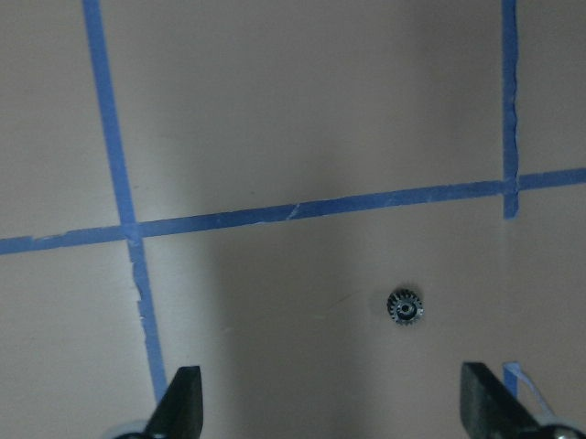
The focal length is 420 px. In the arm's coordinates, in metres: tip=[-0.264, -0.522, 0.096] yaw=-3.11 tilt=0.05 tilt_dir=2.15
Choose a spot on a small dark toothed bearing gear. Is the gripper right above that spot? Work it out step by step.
Small dark toothed bearing gear: at (404, 304)
Spot straight below the gripper: (310, 280)
Error right in the image ≈ 0.061 m
Error up in the image ≈ -0.016 m
Image right, in the arm's axes = (cos(yaw), sin(yaw)) = (cos(-3.11), sin(-3.11)) = (-1.000, -0.032)
Image up, in the arm's axes = (-sin(yaw), cos(yaw)) = (0.032, -1.000)
Move = error right × image right + error up × image up = 0.061 × (-1.000, -0.032) + (-0.016) × (0.032, -1.000) = (-0.062, 0.014) m
New position = tip + move = (-0.264, -0.522) + (-0.062, 0.014) = (-0.326, -0.508) m
Length of the move = √((-0.062)² + 0.014²) = 0.064 m
Lined up (within 0.02 m)? 0.064 ≥ 0.02, so no
